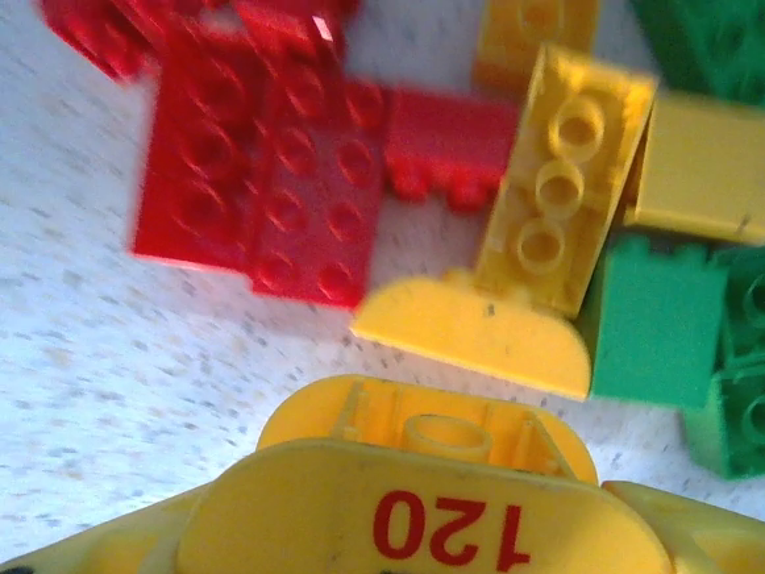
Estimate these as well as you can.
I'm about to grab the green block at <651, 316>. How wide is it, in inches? 1.4 in
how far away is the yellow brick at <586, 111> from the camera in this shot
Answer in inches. 5.3 in
